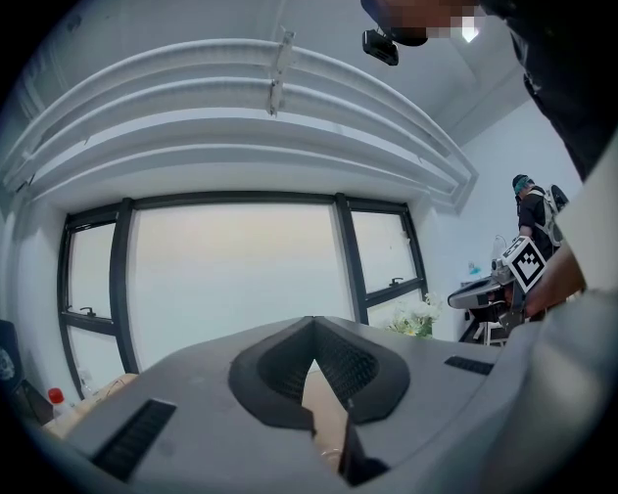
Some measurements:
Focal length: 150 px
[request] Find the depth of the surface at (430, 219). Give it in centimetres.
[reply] 127.1
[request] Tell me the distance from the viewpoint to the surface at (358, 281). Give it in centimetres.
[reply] 104.6
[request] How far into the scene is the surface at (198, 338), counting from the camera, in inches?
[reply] 27.4
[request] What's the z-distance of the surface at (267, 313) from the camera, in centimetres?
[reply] 87.4
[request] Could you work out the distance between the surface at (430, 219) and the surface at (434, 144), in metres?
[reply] 0.782
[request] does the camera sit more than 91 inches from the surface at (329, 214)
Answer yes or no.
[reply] No
